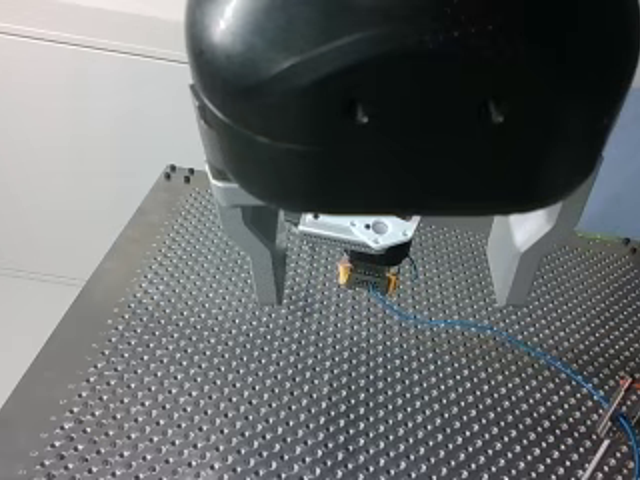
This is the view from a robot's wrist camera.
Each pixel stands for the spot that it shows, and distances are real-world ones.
The spot at pixel (x=87, y=141) and the spot at pixel (x=303, y=445) are 119.6 centimetres apart.
Taking depth into account, the spot at pixel (x=53, y=457) and the spot at pixel (x=493, y=359) are 47.6 centimetres apart.
The spot at pixel (x=21, y=313) is farther from the camera than the spot at pixel (x=303, y=445) by 110.1 centimetres.
The spot at pixel (x=159, y=31) sits 138.9 centimetres from the camera.
